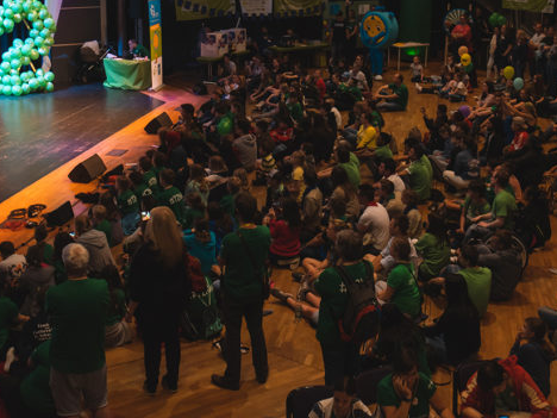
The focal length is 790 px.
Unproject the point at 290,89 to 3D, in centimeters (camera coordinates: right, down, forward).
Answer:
(22, -212, 1388)

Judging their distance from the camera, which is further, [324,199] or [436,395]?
[324,199]

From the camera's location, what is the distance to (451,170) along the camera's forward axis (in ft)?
33.9

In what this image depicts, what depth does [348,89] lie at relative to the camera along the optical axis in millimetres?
13962

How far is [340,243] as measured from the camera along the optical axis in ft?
16.0

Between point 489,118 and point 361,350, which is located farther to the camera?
point 489,118

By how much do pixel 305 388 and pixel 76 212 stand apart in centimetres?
552

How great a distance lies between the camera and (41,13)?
14.9 m

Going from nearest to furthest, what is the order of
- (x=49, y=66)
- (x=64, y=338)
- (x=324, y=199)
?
(x=64, y=338), (x=324, y=199), (x=49, y=66)

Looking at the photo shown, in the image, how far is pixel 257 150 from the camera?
1120 cm

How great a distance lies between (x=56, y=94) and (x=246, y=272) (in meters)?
11.4

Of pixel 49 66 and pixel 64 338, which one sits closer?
pixel 64 338

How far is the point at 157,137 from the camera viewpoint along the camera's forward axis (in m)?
12.7

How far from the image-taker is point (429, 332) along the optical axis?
6.18 m

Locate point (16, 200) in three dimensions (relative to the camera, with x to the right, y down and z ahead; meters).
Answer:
(-3.15, -0.11, 9.43)

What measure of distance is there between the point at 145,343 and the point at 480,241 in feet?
12.6

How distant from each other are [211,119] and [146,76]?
4.94 meters

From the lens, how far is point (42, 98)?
15026 millimetres

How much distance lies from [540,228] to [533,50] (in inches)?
350

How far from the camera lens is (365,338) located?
5.07 metres

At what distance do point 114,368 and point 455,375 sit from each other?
256 cm

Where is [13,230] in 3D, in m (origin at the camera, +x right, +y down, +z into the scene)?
(-2.91, 0.23, 8.67)

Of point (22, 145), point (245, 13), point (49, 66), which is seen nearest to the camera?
point (22, 145)
